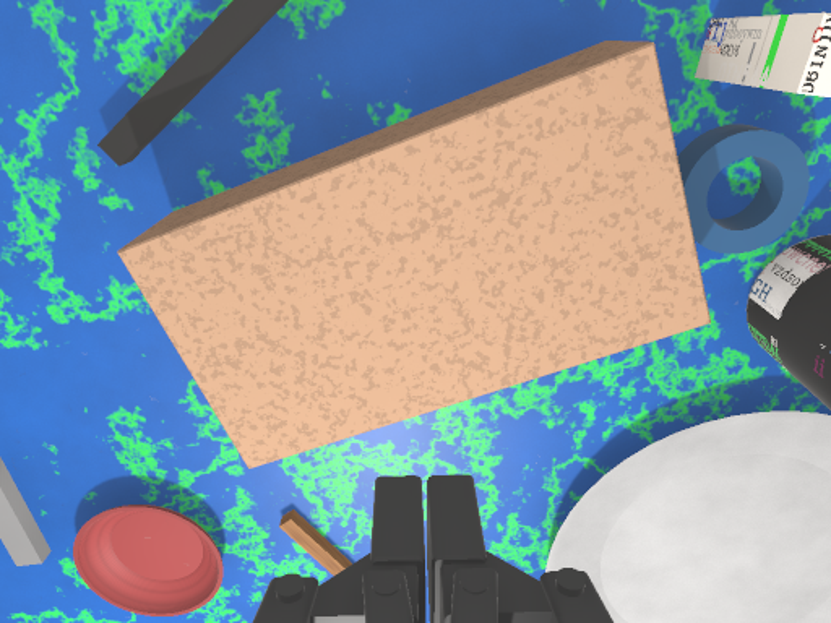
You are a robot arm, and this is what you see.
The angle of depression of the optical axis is 66 deg.
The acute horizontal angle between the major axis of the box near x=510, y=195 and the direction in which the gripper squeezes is 20 deg.
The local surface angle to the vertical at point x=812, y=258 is 0 deg.
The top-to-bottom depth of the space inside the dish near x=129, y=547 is 1.3 centimeters.
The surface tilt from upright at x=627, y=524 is 90 deg.
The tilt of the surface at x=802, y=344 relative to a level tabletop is 90 deg.
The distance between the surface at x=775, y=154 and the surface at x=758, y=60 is 5.7 centimeters.
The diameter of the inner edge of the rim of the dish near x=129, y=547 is 8.1 centimeters.
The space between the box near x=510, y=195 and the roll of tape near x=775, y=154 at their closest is 1.0 centimeters.
